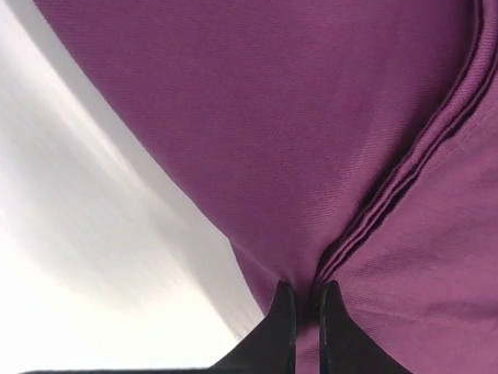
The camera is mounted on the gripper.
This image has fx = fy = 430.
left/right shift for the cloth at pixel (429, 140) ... Right: 4.0 centimeters.
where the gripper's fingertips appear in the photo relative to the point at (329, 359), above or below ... Above.
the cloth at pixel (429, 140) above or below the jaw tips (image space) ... Above.
